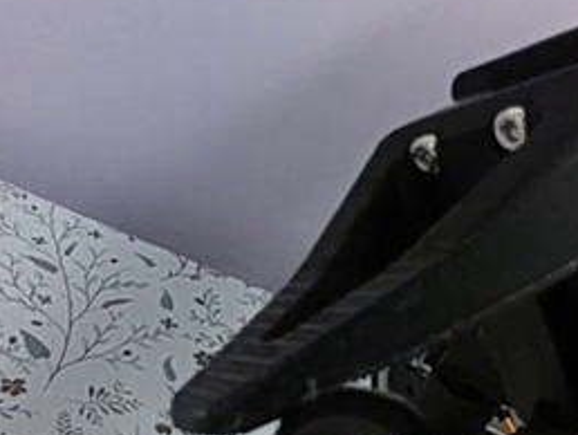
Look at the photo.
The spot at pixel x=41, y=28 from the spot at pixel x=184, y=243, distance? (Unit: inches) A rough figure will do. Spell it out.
Ten inches.
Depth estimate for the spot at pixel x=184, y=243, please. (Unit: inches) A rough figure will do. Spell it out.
Thirty inches.
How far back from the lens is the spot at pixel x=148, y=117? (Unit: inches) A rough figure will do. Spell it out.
Twenty-nine inches.
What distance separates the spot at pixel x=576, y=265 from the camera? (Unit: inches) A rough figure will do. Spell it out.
Four inches.
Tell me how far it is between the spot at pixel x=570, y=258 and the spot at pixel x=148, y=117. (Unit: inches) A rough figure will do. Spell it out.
Twenty-six inches.
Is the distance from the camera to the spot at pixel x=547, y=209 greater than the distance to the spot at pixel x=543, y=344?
Nope.
